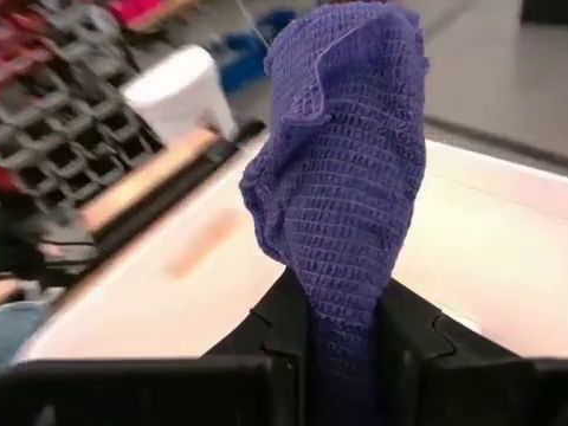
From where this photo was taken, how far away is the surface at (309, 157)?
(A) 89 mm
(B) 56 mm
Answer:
(A) 89 mm
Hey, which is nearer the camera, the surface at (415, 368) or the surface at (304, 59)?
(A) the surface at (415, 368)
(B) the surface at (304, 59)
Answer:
(A) the surface at (415, 368)
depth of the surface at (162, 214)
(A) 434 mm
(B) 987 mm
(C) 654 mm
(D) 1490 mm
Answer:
(C) 654 mm
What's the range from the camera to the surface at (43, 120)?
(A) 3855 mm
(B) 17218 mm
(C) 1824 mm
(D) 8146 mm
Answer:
(C) 1824 mm
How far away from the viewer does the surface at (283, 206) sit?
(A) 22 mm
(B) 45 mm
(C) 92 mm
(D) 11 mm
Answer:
(C) 92 mm
